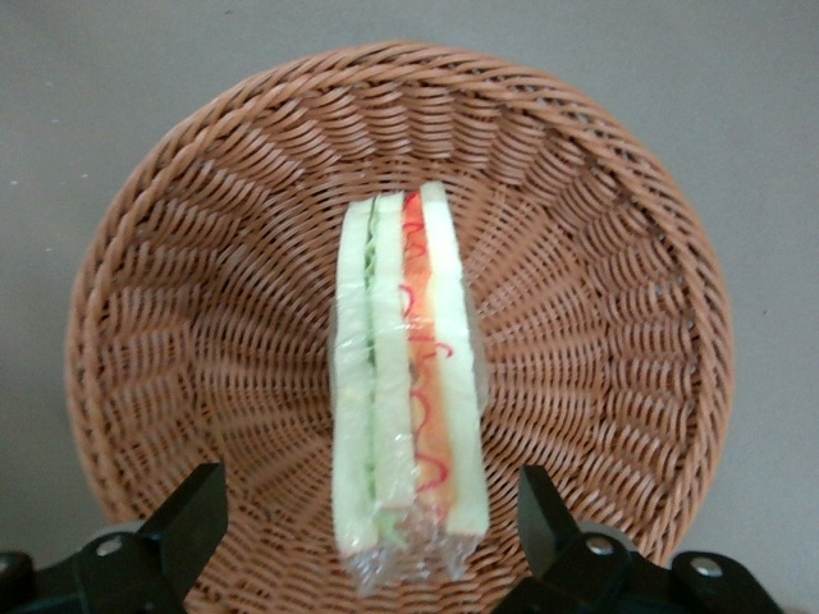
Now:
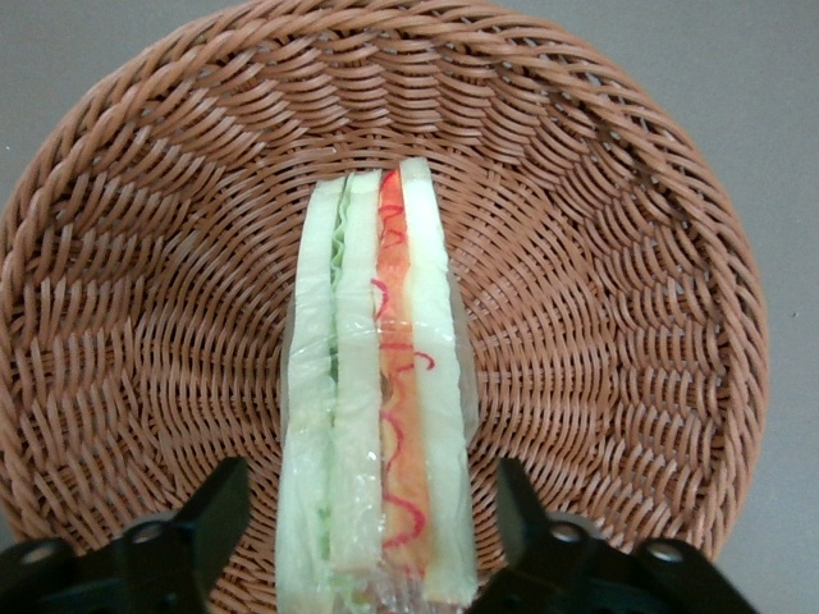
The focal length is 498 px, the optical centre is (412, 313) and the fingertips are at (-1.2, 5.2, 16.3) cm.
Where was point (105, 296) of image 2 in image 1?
[170, 300]
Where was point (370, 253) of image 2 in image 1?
[397, 263]
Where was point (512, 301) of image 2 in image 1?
[516, 302]
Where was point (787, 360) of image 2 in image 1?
[759, 352]
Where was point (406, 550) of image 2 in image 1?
[434, 494]
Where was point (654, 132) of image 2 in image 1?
[633, 161]
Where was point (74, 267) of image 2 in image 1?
[148, 277]
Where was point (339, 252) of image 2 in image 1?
[372, 262]
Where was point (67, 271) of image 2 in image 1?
[142, 280]
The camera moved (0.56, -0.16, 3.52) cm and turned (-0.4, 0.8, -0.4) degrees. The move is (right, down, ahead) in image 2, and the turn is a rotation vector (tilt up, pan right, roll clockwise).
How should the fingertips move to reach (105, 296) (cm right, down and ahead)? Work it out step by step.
Same point in image 1: (170, 300)
Lens distortion: small
With the camera's turn undone = (170, 300) rotated by (0.4, -0.8, 0.4) degrees = (161, 295)
Parallax in x = 161 - 105 = 56 px
Pixels from centre = 161 - 412 = -251 px
Depth = (focal length * move right - pixels from centre * move ahead) / parallax = (498 * 0.56 - (-251) * 3.52) / 56 = (278.88 - (-883.52)) / 56 = 1162.4 / 56 = 20.8 cm
Right of the camera = (x - centre x) * depth / focal length = (105 - 412) * 20.8 / 498 = -12.8 cm
Down from the camera = (y - centre y) * depth / focal length = (296 - 313) * 20.8 / 498 = -0.7 cm
From the fingertips = (right, down, depth) - fingertips = (-12.8, -0.7, 20.8) - (-1.2, 5.2, 16.3) = (-11.6, -5.9, 4.5) cm
Between the fingers? no
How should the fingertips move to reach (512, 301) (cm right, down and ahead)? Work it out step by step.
Same point in image 1: (516, 302)
Lens distortion: small
With the camera's turn undone = (516, 302) rotated by (0.4, -0.8, 0.4) degrees = (509, 299)
Parallax in x = 509 - 512 = -3 px, too small to triangulate
Estimated depth ≈ 21.7 cm
Right of the camera = (x - centre x) * depth / focal length = (512 - 412) * 21.7 / 498 = 4.4 cm
Down from the camera = (y - centre y) * depth / focal length = (301 - 313) * 21.7 / 498 = -0.5 cm
From the fingertips = (right, down, depth) - fingertips = (4.4, -0.5, 21.7) - (-1.2, 5.2, 16.3) = (5.6, -5.7, 5.4) cm
Between the fingers? no
